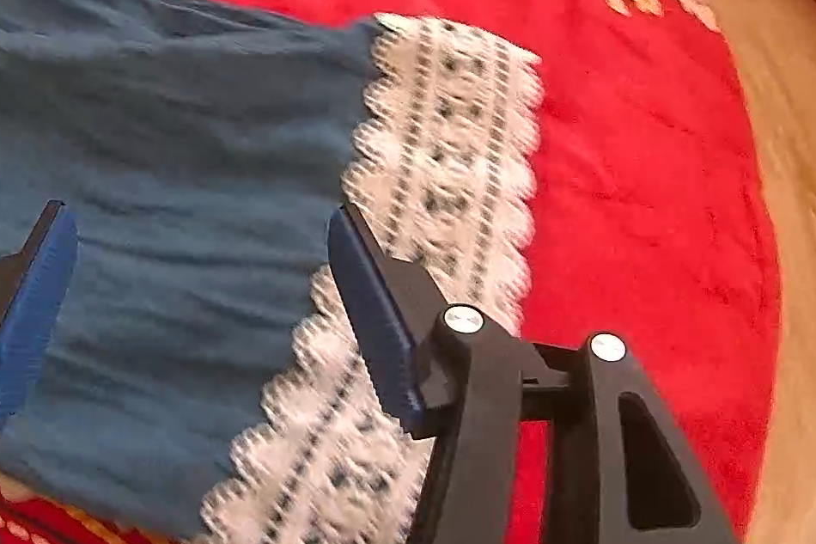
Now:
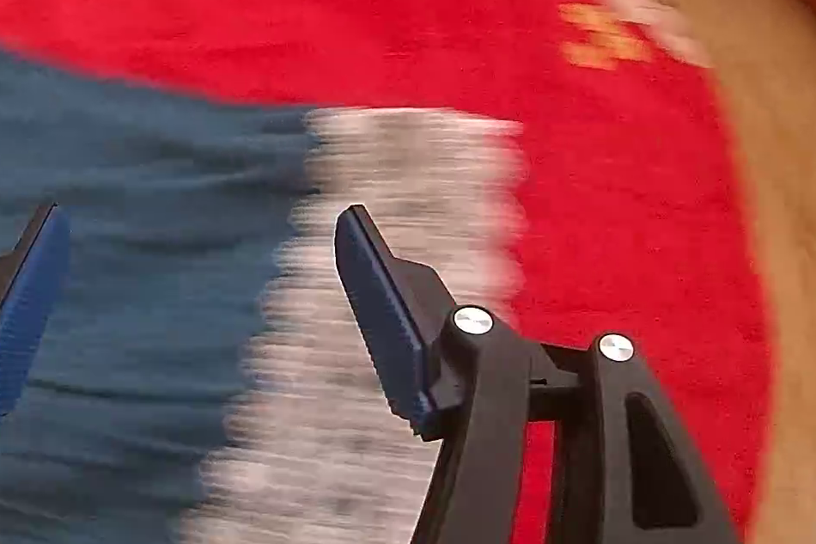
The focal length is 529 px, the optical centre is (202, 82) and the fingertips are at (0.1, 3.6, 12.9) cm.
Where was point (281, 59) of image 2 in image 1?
out of view
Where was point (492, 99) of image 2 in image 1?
[532, 34]
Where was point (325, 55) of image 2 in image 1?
out of view
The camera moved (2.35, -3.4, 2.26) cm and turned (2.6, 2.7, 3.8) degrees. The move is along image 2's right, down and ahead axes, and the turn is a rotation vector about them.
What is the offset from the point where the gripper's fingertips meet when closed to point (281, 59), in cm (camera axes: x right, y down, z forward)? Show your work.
Same point in image 1: out of view, so can't triangulate
Estimated depth ≈ 25.5 cm
Right of the camera = (x − centre x) × depth ÷ focal length = (281 − 202) × 25.5 ÷ 529 = 3.8 cm
Down from the camera = (y − centre y) × depth ÷ focal length = (59 − 82) × 25.5 ÷ 529 = -1.1 cm
Offset = (right, down, depth) − fingertips = (3.8, -1.1, 25.5) − (0.1, 3.6, 12.9) = (3.7, -4.7, 12.6) cm
Between the fingers? no
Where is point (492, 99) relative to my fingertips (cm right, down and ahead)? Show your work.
Same point in image 1: (532, 34)
Lens distortion: too large to triangulate
Estimated depth ≈ 21.0 cm
Right of the camera ≈ 12.9 cm
Down from the camera ≈ 0.7 cm
Offset = (right, down, depth) − fingertips = (12.9, 0.7, 21.0) − (0.1, 3.6, 12.9) = (12.8, -2.9, 8.1) cm
Between the fingers? no
